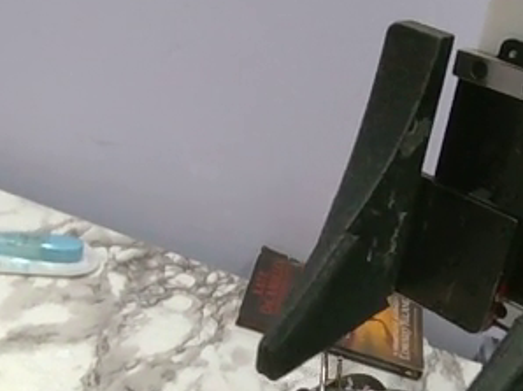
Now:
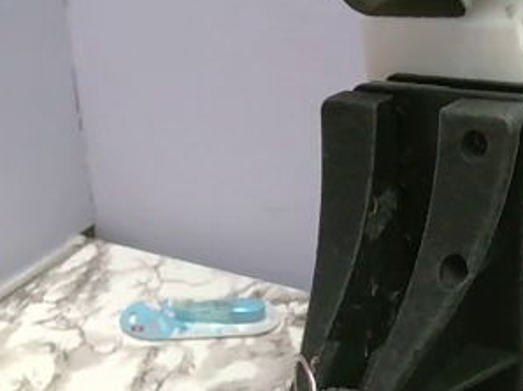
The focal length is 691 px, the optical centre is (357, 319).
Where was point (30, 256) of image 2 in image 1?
out of view
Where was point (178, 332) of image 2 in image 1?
out of view
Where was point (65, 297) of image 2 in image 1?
out of view
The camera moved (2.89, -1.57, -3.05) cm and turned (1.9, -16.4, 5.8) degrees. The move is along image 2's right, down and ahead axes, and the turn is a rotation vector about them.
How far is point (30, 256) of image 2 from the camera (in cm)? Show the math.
In image 1: out of view, so can't triangulate
Depth by eye ~ 82.0 cm
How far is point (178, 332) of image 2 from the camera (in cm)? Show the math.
In image 1: out of view, so can't triangulate
Depth by eye ~ 72.4 cm
